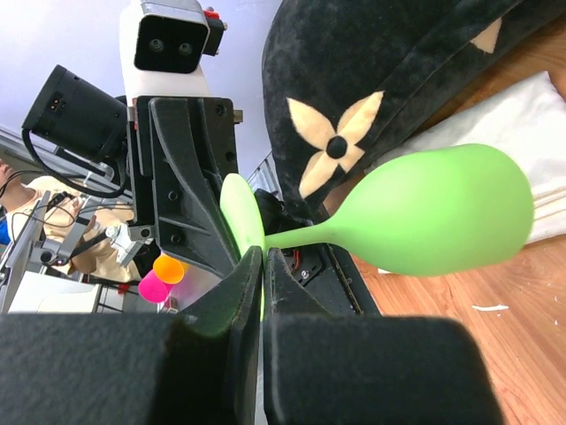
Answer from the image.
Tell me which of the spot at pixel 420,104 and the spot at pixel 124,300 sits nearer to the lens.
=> It looks like the spot at pixel 420,104 is nearer.
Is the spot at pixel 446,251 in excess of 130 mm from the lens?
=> Yes
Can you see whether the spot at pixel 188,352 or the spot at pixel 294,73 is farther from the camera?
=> That's the spot at pixel 294,73.
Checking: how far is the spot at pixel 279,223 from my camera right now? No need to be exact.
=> It's 570 mm away.
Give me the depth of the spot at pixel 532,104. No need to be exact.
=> Looks like 385 mm.
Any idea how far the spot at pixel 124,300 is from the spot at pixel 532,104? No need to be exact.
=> I'd say 4492 mm.
